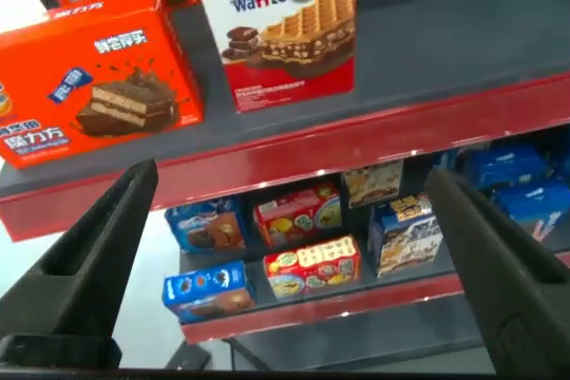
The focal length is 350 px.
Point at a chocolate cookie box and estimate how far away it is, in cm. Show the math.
Pixel: (206, 222)
Edges: (174, 234), (242, 221)
Span in pixels = sqrt((242 - 174)**2 + (234 - 221)**2) = 69 px
Real span ~ 14.0 cm
Depth = focal length * real span / span in pixels = 350 * 14.0 / 69 = 71.0 cm
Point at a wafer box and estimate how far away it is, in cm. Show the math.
Pixel: (286, 38)
Edges: (221, 55), (353, 55)
Span in pixels = 353 - 221 = 132 px
Real span ~ 9.6 cm
Depth = focal length * real span / span in pixels = 350 * 9.6 / 132 = 25.5 cm
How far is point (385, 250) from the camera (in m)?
0.543
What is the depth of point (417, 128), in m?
0.270
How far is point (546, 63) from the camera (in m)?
0.269
